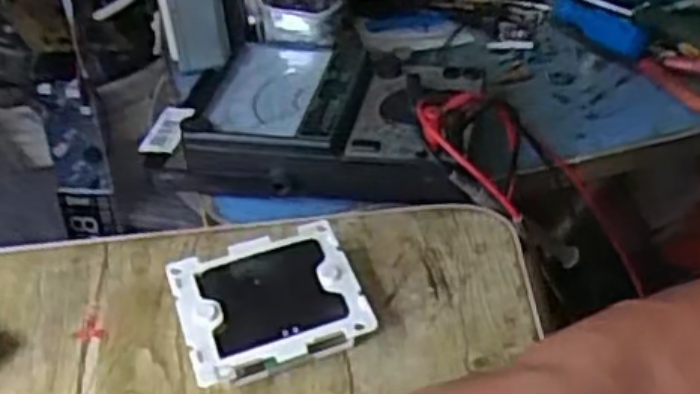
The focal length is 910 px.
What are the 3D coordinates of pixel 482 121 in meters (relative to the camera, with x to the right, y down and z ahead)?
(0.076, -0.043, 0.511)

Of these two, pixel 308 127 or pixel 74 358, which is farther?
pixel 308 127

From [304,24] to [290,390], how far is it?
27.3cm

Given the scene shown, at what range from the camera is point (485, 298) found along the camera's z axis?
1.522 ft

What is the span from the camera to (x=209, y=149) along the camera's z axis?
540 millimetres

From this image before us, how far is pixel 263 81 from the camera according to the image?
59.8cm

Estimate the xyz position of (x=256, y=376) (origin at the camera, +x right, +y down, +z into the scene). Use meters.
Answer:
(-0.043, 0.085, 0.439)

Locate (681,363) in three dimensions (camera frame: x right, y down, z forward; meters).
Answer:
(0.104, 0.052, 0.272)

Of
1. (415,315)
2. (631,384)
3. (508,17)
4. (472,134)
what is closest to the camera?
(631,384)

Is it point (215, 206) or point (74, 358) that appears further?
point (215, 206)

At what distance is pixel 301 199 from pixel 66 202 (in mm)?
390

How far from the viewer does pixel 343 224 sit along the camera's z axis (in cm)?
52.7

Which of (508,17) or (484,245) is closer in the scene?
(484,245)

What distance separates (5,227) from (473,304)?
0.483 metres

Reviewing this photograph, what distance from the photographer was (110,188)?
2.855 feet

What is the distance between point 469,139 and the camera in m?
0.518

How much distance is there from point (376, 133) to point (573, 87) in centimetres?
17.6

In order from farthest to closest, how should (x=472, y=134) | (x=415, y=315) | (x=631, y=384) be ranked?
1. (x=472, y=134)
2. (x=415, y=315)
3. (x=631, y=384)

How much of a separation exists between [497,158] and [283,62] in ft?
0.540

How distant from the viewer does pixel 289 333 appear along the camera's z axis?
0.429 meters

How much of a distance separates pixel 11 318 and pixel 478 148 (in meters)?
0.262

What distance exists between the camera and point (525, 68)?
2.176 ft

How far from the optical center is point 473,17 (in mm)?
717
